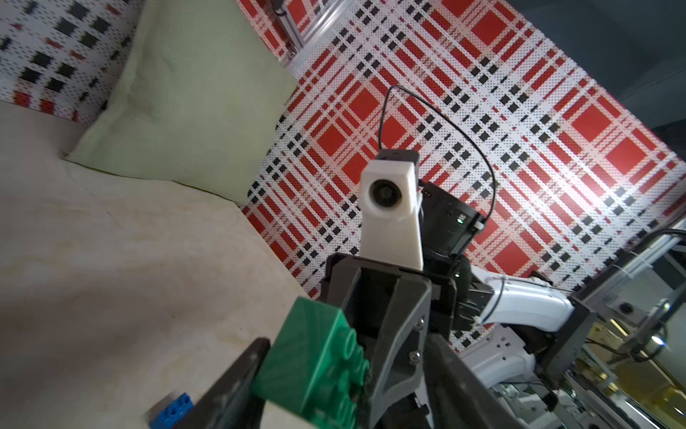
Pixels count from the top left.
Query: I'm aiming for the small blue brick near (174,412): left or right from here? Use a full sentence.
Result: To grasp the small blue brick near (174,412), the jaws have to slide left.
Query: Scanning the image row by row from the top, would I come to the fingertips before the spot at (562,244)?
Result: No.
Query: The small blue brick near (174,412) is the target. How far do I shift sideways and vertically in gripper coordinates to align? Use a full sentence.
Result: Aligning the claw with the small blue brick near (174,412) in the gripper frame takes 17.8 centimetres left and 19.7 centimetres down.
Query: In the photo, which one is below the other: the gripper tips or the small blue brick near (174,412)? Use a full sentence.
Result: In the photo, the small blue brick near (174,412) is below the gripper tips.
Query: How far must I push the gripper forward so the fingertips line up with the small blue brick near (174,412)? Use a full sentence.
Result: Depth-wise, along the approach, the small blue brick near (174,412) lies in front of the fingers by 7.3 centimetres.
